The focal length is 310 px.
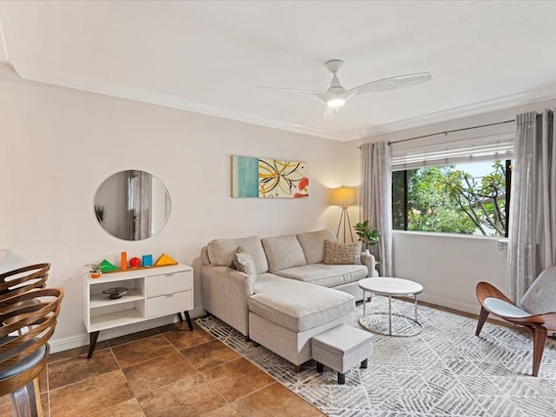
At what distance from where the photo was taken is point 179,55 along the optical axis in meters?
2.48

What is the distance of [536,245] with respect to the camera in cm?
330

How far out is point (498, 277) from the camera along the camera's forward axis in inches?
145

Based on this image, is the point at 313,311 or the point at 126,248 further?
the point at 126,248

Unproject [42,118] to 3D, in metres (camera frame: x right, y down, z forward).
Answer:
(-2.12, -0.81, 2.81)

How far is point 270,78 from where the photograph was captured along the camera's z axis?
2.90m

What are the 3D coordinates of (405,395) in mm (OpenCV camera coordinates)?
(913, 1340, 2225)

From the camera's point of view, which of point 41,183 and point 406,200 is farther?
point 406,200

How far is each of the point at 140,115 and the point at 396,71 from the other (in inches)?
102

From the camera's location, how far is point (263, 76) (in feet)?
9.40

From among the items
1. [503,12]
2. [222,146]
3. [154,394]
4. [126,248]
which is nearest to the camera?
[503,12]

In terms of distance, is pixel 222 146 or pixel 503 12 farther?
pixel 222 146

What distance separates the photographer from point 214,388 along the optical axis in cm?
233

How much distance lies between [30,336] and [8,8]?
1.95 meters

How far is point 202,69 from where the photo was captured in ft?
9.01

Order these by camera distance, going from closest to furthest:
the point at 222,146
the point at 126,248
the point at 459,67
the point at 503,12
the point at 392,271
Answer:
the point at 503,12 → the point at 459,67 → the point at 126,248 → the point at 222,146 → the point at 392,271

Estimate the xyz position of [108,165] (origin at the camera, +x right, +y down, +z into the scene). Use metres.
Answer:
(-1.70, -0.43, 3.14)

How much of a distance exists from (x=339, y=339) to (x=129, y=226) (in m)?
2.37

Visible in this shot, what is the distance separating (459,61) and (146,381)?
362 cm

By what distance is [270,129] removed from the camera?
4.43m

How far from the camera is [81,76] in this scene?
287 centimetres

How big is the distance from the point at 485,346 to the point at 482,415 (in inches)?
45.3

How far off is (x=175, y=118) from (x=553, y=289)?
13.8 ft
